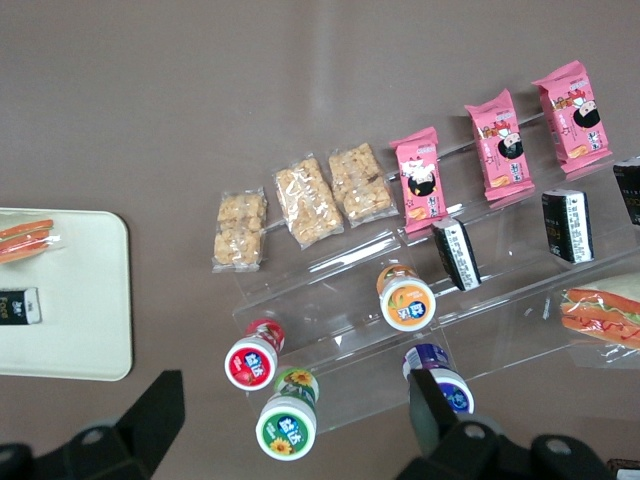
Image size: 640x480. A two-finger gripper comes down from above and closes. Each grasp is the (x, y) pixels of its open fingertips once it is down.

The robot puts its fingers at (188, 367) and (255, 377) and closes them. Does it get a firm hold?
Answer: No

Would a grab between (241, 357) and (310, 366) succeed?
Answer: No

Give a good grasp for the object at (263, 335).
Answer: [[227, 338], [285, 370]]

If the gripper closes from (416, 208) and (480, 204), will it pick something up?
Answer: No

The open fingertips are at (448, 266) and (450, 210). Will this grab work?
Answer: No

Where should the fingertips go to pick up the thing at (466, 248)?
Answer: [[431, 258], [475, 245]]

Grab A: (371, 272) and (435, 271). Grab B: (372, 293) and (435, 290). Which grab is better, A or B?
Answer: B

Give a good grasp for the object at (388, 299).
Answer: [[373, 312], [436, 282]]

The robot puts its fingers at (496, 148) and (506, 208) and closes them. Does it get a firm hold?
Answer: No

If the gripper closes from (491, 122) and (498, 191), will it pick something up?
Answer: No

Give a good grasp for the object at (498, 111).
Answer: [[460, 163], [530, 151]]

